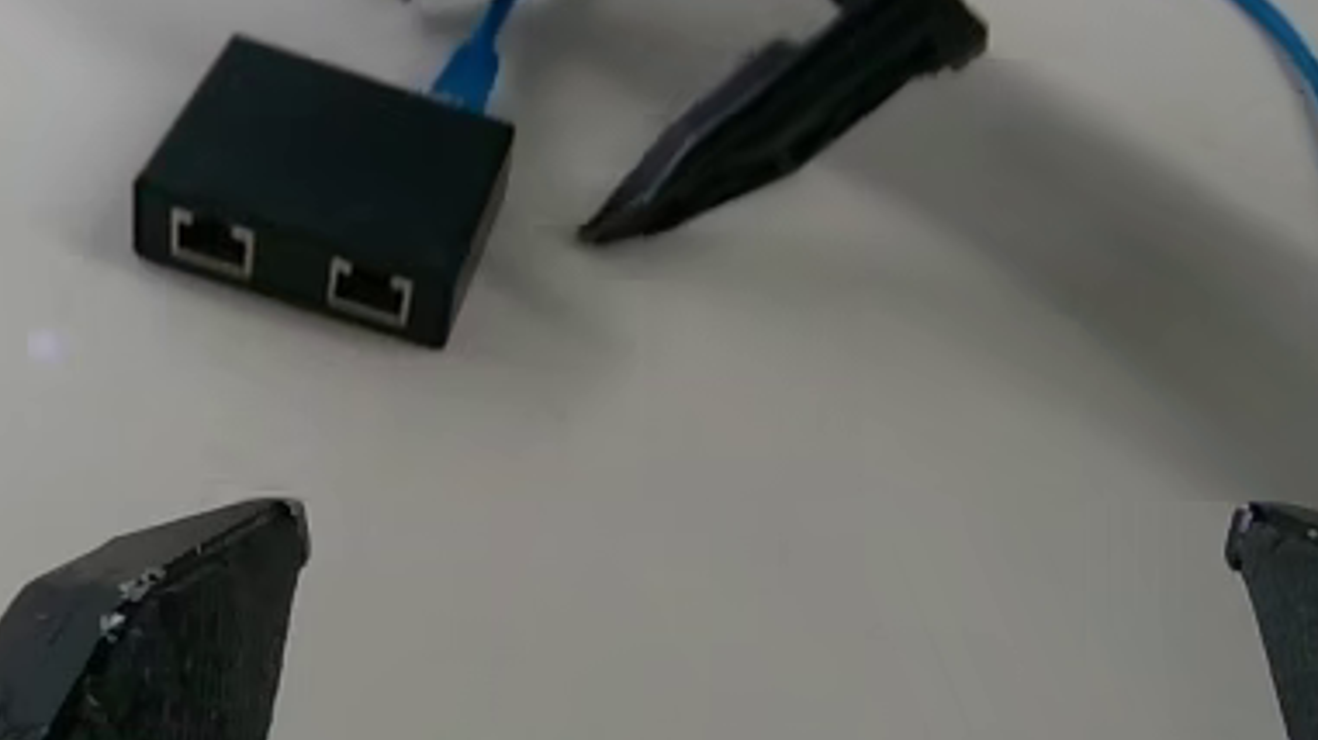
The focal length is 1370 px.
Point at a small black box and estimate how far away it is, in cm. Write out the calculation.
Location: (309, 185)
Opposite edges: (164, 139), (484, 239)
Apparent size = √((484 − 164)² + (239 − 139)²) = 335 px
True size ≈ 5.5 cm
Depth = focal length × true size / apparent size = 1370 × 5.5 / 335 = 22.5 cm
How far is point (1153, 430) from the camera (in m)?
0.256
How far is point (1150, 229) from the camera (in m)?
0.292
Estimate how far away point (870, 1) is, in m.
0.243
